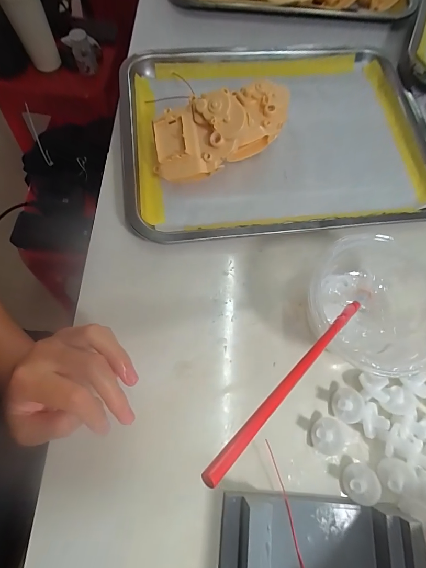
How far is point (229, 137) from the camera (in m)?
0.277
